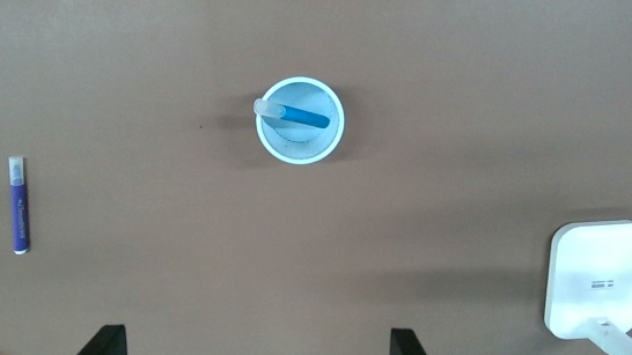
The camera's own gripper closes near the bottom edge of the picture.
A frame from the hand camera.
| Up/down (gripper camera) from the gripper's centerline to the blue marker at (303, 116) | up |
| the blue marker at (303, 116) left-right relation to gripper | right |
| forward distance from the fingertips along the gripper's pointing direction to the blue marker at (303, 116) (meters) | 0.346 |
